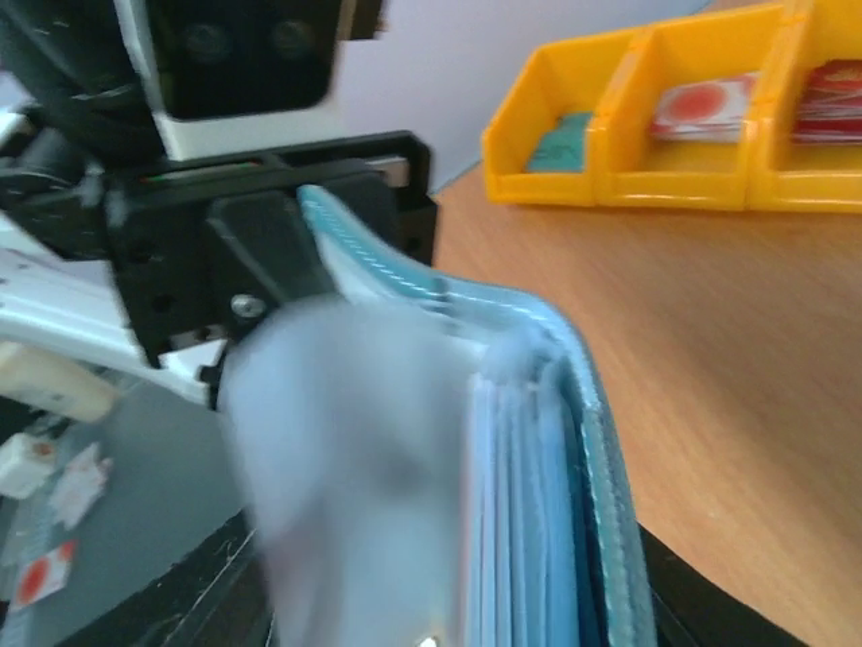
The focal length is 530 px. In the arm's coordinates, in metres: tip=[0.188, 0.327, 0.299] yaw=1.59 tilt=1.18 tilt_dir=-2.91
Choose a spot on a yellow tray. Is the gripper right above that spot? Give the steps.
Yellow tray: pixel (752, 181)
Spot straight below the gripper: below the image
Error right in the image ≈ 0.145 m
Error up in the image ≈ 0.290 m
Image right, in the arm's axes = (cos(yaw), sin(yaw)) = (cos(1.59), sin(1.59)) = (-0.019, 1.000)
Image up, in the arm's axes = (-sin(yaw), cos(yaw)) = (-1.000, -0.019)
Move = error right × image right + error up × image up = 0.145 × (-0.019, 1.000) + 0.290 × (-1.000, -0.019) = (-0.293, 0.139) m
Target = tip + move = (0.188, 0.327) + (-0.293, 0.139) = (-0.105, 0.466) m
Distance to move = √((-0.293)² + 0.139²) = 0.324 m
Lined up (within 0.02 m)? 0.324 ≥ 0.02, so no
